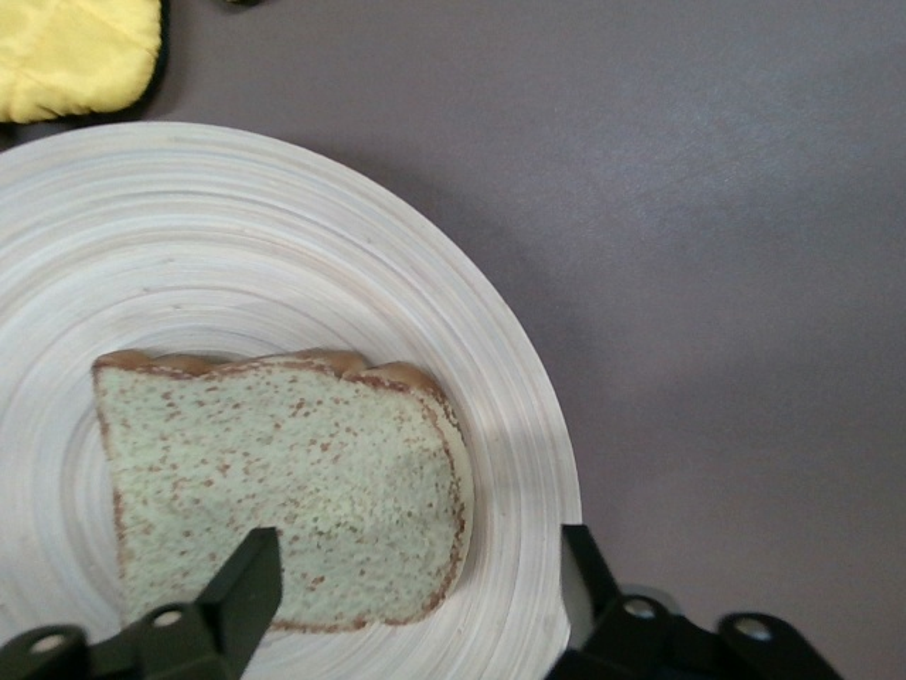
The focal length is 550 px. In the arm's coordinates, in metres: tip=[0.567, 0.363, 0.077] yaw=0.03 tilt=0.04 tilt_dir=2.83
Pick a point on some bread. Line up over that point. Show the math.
Bread: pixel (334, 452)
Spot straight below the gripper: (430, 494)
Offset right in the picture ≈ -0.035 m
Offset up in the picture ≈ 0.015 m
Picture right, in the arm's axes = (cos(yaw), sin(yaw)) = (cos(0.03), sin(0.03)) = (1.000, 0.030)
Picture up, in the arm's axes = (-sin(yaw), cos(yaw)) = (-0.030, 1.000)
Move = offset right * picture right + offset up * picture up = -0.035 * (1.000, 0.030) + 0.015 * (-0.030, 1.000) = (-0.035, 0.014) m
Goal = tip + move = (0.567, 0.363) + (-0.035, 0.014) = (0.532, 0.377) m
Distance to move = sqrt((-0.035)^2 + 0.014^2) = 0.038 m
Lined up already (within 0.02 m)? 0.038 >= 0.02, so no
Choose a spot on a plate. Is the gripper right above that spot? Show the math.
Plate: pixel (159, 237)
Spot straight below the gripper: (430, 494)
Offset right in the picture ≈ -0.100 m
Offset up in the picture ≈ 0.095 m
Picture right, in the arm's axes = (cos(yaw), sin(yaw)) = (cos(0.03), sin(0.03)) = (1.000, 0.030)
Picture up, in the arm's axes = (-sin(yaw), cos(yaw)) = (-0.030, 1.000)
Move = offset right * picture right + offset up * picture up = -0.100 * (1.000, 0.030) + 0.095 * (-0.030, 1.000) = (-0.103, 0.092) m
Goal = tip + move = (0.567, 0.363) + (-0.103, 0.092) = (0.464, 0.455) m
Distance to move = sqrt((-0.103)^2 + 0.092^2) = 0.138 m
Lined up (within 0.02 m)? 0.138 >= 0.02, so no
